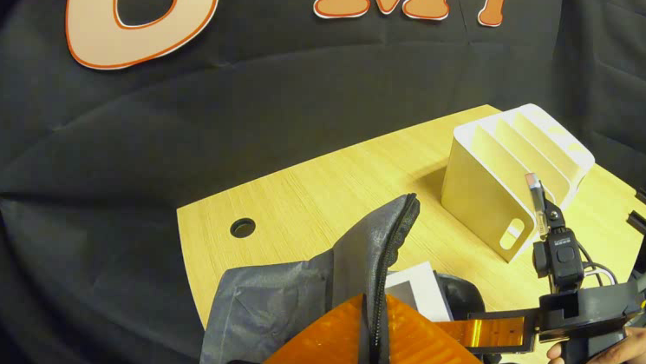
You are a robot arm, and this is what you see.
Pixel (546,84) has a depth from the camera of one hundred one centimetres.
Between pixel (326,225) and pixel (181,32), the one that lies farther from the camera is pixel (326,225).
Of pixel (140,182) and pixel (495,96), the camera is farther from pixel (495,96).
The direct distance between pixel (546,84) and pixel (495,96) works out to forty-eight centimetres.
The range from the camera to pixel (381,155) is seventy-five centimetres.
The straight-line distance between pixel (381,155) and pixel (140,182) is sixty-two centimetres.
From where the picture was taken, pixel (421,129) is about eighty-six centimetres away.
